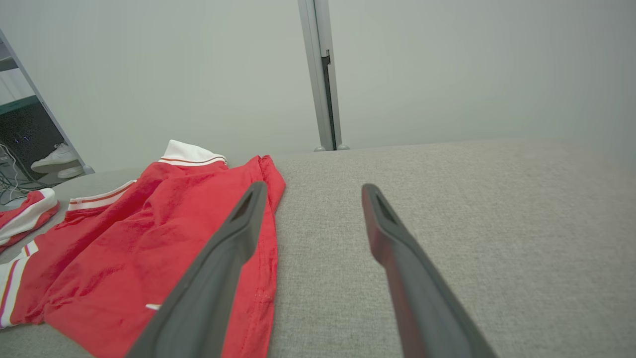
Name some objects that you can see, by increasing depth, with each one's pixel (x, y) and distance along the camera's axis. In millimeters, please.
1. red jacket: [97, 277], 220 mm
2. white sneaker: [62, 158], 1362 mm
3. white sneaker: [70, 172], 1374 mm

